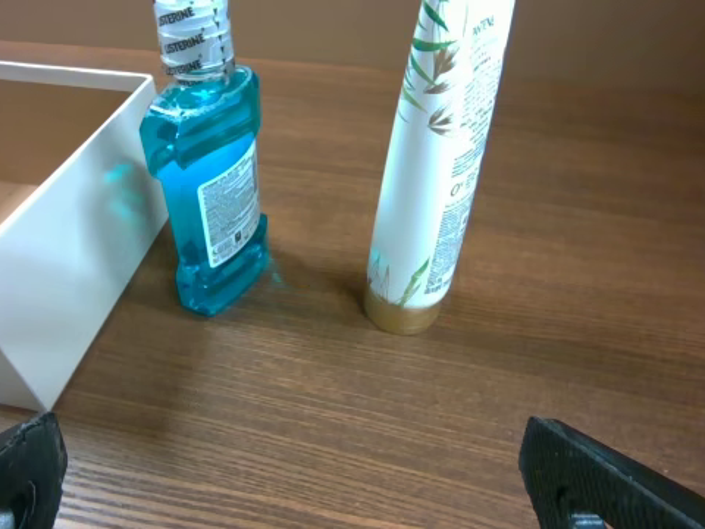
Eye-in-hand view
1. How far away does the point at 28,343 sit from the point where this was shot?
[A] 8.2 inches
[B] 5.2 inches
A
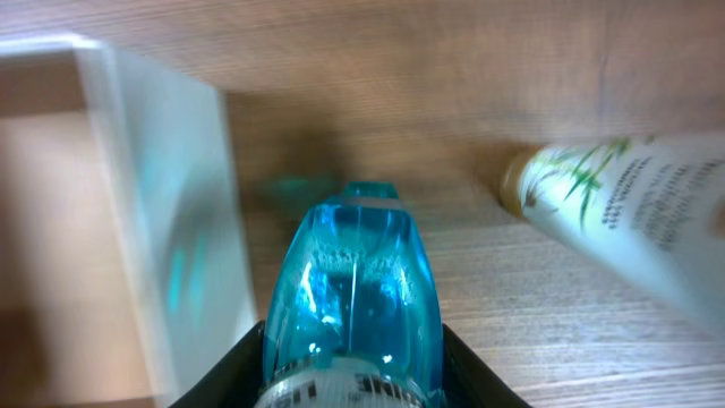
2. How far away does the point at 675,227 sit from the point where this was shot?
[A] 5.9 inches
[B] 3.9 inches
B
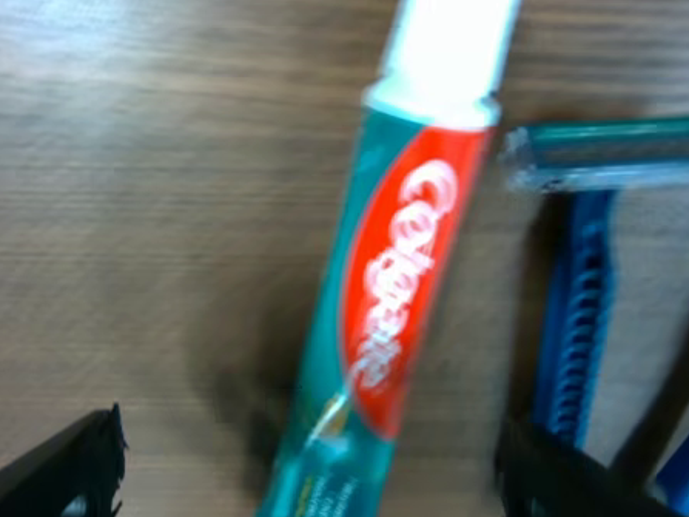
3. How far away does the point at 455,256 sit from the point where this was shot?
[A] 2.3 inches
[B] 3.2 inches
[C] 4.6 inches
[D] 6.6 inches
C
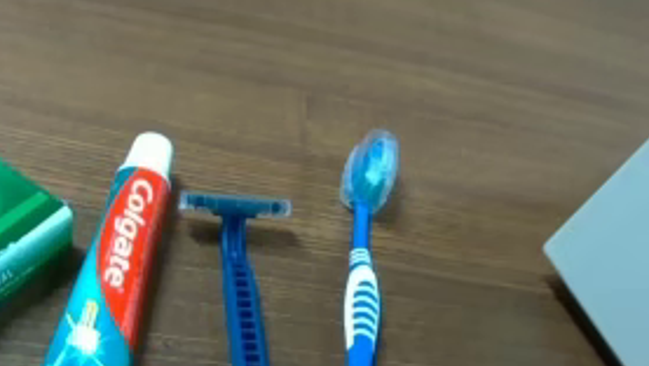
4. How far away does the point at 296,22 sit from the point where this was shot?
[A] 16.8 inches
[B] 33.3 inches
A
